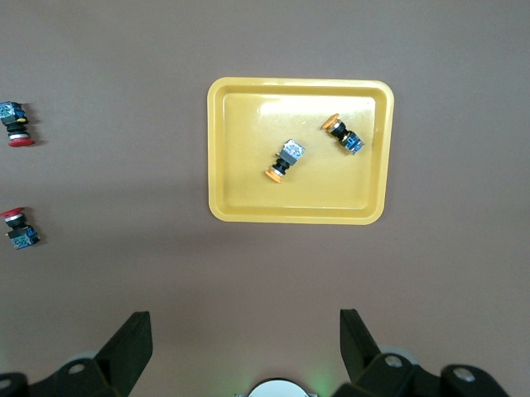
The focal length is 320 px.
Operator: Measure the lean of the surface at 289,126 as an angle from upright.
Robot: approximately 90 degrees
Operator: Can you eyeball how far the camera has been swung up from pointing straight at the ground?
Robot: approximately 12 degrees
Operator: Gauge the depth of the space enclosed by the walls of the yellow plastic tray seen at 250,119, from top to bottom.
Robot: approximately 25 millimeters
